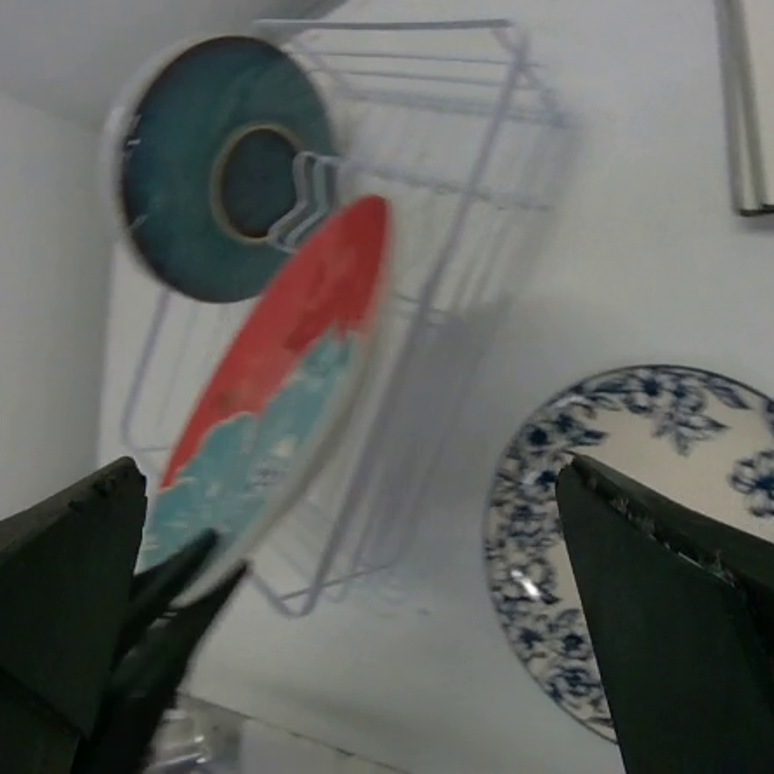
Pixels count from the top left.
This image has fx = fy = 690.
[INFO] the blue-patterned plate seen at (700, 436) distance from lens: 38 cm
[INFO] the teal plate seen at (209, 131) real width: 15 cm
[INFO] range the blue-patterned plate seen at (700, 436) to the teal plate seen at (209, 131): 39 cm
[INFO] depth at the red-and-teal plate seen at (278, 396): 33 cm
